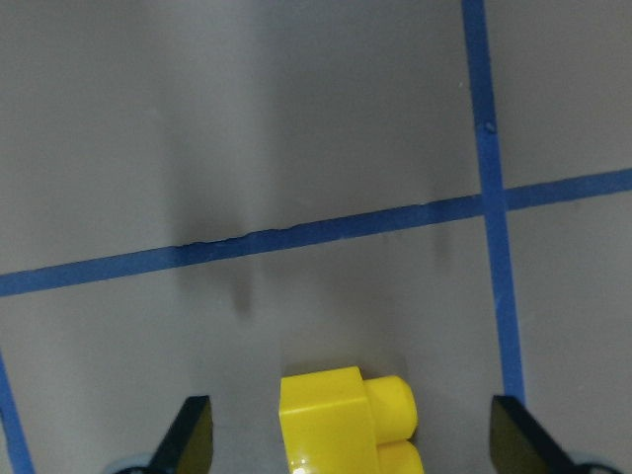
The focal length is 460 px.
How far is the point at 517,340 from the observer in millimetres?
217

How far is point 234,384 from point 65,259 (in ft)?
0.314

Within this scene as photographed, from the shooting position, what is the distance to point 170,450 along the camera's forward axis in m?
0.113

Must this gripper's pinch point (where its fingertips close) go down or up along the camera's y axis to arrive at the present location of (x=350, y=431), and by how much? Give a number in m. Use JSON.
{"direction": "down", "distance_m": 0.022}

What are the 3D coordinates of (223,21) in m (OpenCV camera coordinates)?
(-0.040, -0.092, 0.194)

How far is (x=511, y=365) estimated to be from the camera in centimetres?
21.9

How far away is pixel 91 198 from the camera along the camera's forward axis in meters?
0.202

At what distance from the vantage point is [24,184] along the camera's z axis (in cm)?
20.0

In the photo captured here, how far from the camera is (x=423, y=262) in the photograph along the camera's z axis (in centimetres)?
21.0

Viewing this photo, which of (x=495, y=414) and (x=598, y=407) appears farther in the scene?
(x=598, y=407)

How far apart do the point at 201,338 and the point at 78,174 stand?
0.299 feet

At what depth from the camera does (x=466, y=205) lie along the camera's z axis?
0.207m

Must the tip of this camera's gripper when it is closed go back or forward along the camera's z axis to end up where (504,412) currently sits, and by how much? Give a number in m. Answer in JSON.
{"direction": "back", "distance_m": 0.026}

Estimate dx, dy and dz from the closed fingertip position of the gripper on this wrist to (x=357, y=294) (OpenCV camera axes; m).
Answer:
(0.006, -0.032, 0.052)

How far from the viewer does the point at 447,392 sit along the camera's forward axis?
22.0 cm

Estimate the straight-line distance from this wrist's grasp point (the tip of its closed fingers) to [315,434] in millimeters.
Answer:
40

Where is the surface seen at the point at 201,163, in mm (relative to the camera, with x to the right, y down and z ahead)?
(-51, -33, 201)

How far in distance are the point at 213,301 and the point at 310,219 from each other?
5.8 cm

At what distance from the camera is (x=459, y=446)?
225mm

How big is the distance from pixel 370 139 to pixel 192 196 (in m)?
0.083

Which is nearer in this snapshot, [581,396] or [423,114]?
[423,114]

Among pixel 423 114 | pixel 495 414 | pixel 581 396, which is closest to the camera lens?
pixel 495 414

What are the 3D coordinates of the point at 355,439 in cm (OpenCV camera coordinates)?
(1.5, 8.4, 19.1)

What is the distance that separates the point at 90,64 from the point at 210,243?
9.1 centimetres

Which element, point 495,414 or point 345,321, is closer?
point 495,414

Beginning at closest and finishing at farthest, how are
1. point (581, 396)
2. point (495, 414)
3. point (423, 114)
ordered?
point (495, 414), point (423, 114), point (581, 396)

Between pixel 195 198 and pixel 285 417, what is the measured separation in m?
0.101
